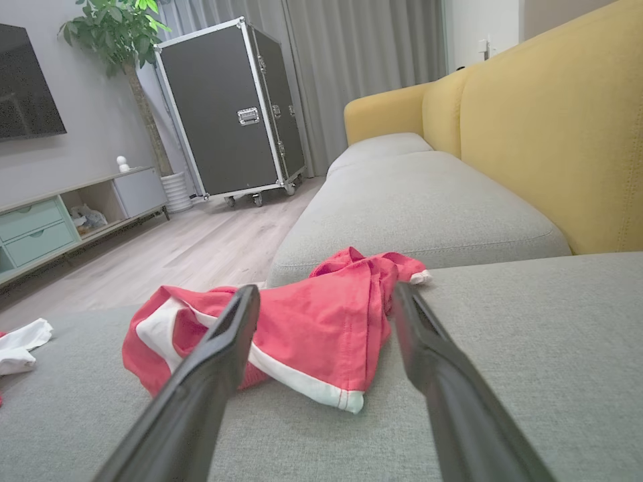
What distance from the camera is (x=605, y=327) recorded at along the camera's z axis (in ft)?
0.854

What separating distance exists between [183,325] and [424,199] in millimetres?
618

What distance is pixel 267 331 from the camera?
0.828 ft

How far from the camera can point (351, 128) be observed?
8.969ft

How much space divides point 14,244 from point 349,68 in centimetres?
300.0

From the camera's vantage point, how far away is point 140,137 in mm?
3262

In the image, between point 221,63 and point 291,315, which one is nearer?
point 291,315

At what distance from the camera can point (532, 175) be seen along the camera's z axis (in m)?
0.733

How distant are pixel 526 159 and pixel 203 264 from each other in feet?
4.909

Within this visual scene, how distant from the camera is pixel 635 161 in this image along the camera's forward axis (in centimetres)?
45.6

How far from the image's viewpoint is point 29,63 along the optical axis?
2.230 metres

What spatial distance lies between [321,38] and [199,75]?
137.8cm

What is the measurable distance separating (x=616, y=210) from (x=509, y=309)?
1.136 feet

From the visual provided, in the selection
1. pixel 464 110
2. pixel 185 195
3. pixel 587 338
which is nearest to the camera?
pixel 587 338

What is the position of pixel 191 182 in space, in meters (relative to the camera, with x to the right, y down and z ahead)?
(-1.414, -0.632, 3.643)

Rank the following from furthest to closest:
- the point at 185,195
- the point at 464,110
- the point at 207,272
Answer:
the point at 185,195 > the point at 207,272 > the point at 464,110

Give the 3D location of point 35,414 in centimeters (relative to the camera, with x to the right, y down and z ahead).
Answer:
(-26.9, 16.2, 28.8)

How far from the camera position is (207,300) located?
26.7 cm

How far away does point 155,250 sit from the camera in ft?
7.168

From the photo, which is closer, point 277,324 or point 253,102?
point 277,324

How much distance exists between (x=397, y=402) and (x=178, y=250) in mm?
2081

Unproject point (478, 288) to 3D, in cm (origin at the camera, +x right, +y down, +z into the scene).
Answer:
(17.1, 5.2, 35.5)
